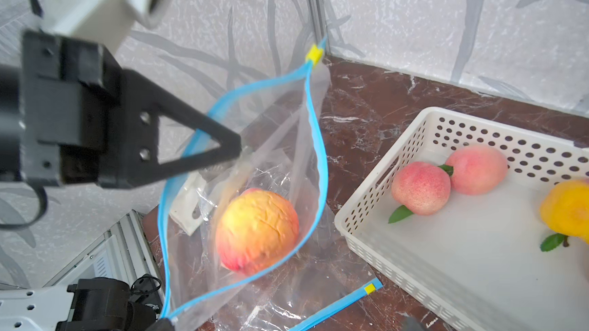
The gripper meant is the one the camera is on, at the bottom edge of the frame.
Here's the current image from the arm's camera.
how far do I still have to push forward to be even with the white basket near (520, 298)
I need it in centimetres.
14.1 cm

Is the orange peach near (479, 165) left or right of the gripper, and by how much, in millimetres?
right by 270 mm

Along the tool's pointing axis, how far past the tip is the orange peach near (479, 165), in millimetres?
244 mm

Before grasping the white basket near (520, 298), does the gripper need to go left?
no

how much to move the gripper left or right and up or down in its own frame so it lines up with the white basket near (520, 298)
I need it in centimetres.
right by 29.1 cm and down by 14.3 cm

